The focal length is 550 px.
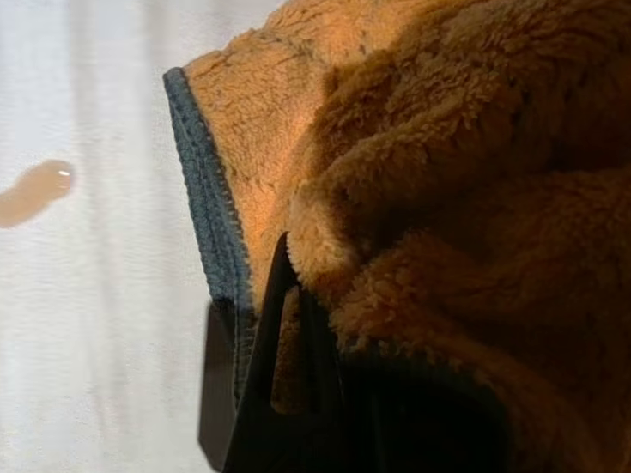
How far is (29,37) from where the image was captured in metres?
0.135

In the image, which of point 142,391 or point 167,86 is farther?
point 142,391

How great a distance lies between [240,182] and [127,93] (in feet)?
0.130

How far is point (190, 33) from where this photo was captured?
13.4 cm

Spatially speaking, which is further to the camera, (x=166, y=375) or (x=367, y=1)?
(x=166, y=375)

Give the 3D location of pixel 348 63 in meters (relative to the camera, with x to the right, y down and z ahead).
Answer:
(0.007, -0.038, 0.123)

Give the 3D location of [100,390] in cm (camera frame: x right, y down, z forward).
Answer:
(-6.3, 4.5, 15.5)

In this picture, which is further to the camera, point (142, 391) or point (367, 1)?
point (142, 391)

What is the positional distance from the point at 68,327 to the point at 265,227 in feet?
0.226

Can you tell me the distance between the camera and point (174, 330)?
5.93 inches

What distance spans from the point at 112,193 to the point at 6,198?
29 millimetres

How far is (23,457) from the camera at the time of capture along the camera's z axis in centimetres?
16.2

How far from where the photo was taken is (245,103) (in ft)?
0.412

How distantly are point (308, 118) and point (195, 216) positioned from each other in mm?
38

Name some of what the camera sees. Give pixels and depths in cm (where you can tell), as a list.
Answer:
- cloth (512,170)
- orange stain (27,195): 14.3 cm

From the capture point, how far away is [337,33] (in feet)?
0.403

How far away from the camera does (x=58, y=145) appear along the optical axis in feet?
0.460

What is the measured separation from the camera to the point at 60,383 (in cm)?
15.5
